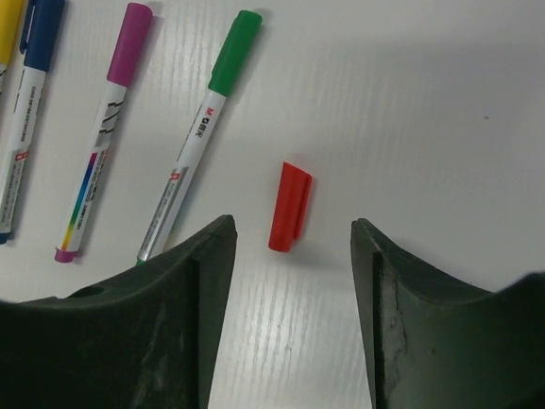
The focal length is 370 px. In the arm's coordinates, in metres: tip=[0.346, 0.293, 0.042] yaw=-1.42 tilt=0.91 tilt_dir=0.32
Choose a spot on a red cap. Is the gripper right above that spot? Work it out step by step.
Red cap: at (295, 184)
Going straight down, the gripper lands at: (314, 215)
Error right in the image ≈ -0.008 m
Error up in the image ≈ 0.014 m
Image right, in the arm's axes = (cos(yaw), sin(yaw)) = (cos(-1.42), sin(-1.42)) = (0.150, -0.989)
Image up, in the arm's axes = (-sin(yaw), cos(yaw)) = (0.989, 0.150)
Move = error right × image right + error up × image up = -0.008 × (0.150, -0.989) + 0.014 × (0.989, 0.150) = (0.013, 0.010) m
New position = tip + move = (0.346, 0.293) + (0.013, 0.010) = (0.359, 0.303) m
Length of the move = √(0.013² + 0.010²) = 0.016 m
Lined up (within 0.02 m)? 0.016 < 0.02, so yes
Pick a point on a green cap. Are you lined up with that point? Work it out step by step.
Green cap: at (246, 24)
Going straight down, the gripper lands at: (314, 215)
Error right in the image ≈ -0.032 m
Error up in the image ≈ 0.091 m
Image right, in the arm's axes = (cos(yaw), sin(yaw)) = (cos(-1.42), sin(-1.42)) = (0.150, -0.989)
Image up, in the arm's axes = (-sin(yaw), cos(yaw)) = (0.989, 0.150)
Move = error right × image right + error up × image up = -0.032 × (0.150, -0.989) + 0.091 × (0.989, 0.150) = (0.085, 0.045) m
New position = tip + move = (0.346, 0.293) + (0.085, 0.045) = (0.431, 0.338) m
Length of the move = √(0.085² + 0.045²) = 0.096 m
Lined up (within 0.02 m)? 0.096 ≥ 0.02, so no
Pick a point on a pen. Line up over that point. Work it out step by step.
Pen: at (137, 17)
Going straight down, the gripper lands at: (314, 215)
Error right in the image ≈ -0.090 m
Error up in the image ≈ 0.099 m
Image right, in the arm's axes = (cos(yaw), sin(yaw)) = (cos(-1.42), sin(-1.42)) = (0.150, -0.989)
Image up, in the arm's axes = (-sin(yaw), cos(yaw)) = (0.989, 0.150)
Move = error right × image right + error up × image up = -0.090 × (0.150, -0.989) + 0.099 × (0.989, 0.150) = (0.084, 0.104) m
New position = tip + move = (0.346, 0.293) + (0.084, 0.104) = (0.430, 0.397) m
Length of the move = √(0.084² + 0.104²) = 0.134 m
Lined up to begin with (within 0.02 m)? 0.134 ≥ 0.02, so no
